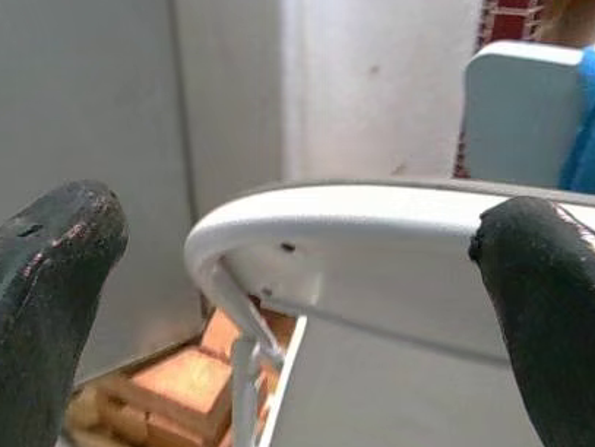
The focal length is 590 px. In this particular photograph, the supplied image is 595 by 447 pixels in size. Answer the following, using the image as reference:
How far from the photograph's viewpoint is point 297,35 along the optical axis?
3.208 feet

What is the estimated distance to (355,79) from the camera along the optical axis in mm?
986

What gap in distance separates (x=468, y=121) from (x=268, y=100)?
37.9 centimetres

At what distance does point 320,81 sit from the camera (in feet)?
3.312

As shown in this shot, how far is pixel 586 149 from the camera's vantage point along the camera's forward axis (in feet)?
1.978

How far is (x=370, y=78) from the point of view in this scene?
3.200 feet

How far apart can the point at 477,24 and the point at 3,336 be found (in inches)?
36.28

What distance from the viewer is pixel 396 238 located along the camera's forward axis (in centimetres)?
18.8

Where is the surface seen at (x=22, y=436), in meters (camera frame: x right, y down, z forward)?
(-0.032, 0.025, 0.067)

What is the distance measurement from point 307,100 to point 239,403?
2.218 ft

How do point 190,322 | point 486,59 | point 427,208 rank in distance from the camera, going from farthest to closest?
1. point 190,322
2. point 486,59
3. point 427,208

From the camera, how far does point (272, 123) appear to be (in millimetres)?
995

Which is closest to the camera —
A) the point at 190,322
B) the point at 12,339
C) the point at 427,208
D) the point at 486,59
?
the point at 12,339

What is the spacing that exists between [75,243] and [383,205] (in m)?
0.124

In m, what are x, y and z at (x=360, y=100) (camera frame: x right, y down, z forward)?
(0.106, -0.213, 1.002)

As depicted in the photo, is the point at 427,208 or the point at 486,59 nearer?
the point at 427,208

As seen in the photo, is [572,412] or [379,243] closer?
[572,412]

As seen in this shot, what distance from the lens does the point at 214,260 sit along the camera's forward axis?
24.4cm

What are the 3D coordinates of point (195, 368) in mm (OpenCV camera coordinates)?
(-152, 213, 854)

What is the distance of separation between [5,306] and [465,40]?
924 millimetres

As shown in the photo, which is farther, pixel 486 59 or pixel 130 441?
pixel 130 441

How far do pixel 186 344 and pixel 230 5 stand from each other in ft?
1.661

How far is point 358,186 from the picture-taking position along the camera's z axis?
0.650 ft
